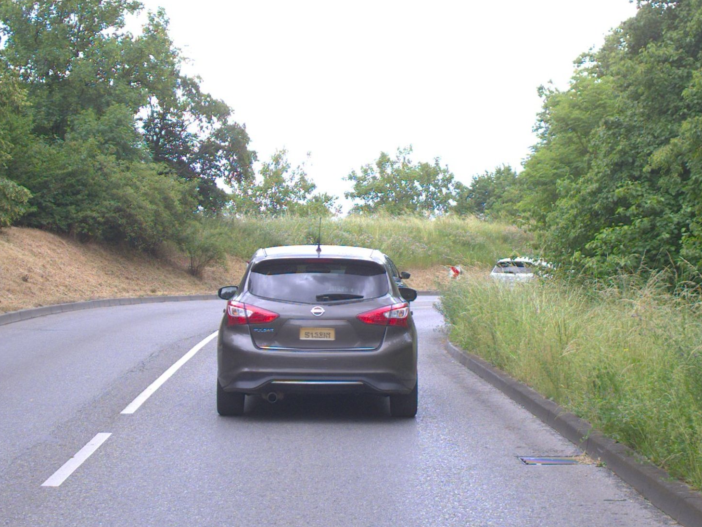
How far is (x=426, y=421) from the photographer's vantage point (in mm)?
14113

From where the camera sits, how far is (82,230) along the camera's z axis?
48.1 metres

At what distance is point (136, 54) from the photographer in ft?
174

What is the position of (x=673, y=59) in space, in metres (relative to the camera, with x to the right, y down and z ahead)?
(4.49, -2.80, 23.00)

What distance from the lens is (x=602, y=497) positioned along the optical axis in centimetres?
1025

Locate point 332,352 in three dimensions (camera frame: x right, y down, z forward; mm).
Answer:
(-152, 728, 13623)

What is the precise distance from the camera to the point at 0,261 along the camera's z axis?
123 ft

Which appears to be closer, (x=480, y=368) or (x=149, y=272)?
(x=480, y=368)

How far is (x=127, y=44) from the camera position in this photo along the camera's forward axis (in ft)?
173

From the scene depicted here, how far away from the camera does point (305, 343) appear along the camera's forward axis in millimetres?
13641

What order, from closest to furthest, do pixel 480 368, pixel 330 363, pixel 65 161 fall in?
pixel 330 363 → pixel 480 368 → pixel 65 161

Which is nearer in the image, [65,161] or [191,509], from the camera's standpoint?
[191,509]

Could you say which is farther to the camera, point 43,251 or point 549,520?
point 43,251

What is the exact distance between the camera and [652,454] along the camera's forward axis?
430 inches

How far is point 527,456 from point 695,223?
11.2m

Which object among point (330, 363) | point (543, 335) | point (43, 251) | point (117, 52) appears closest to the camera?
point (330, 363)

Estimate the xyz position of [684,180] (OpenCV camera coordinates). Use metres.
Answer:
(4.66, -1.15, 23.13)

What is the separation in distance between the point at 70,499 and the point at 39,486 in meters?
0.74

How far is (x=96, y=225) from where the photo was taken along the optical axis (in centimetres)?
4804

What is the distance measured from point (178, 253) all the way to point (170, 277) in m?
3.24

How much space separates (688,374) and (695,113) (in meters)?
13.0

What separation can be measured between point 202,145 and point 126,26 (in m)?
6.62

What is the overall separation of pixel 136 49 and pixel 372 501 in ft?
146
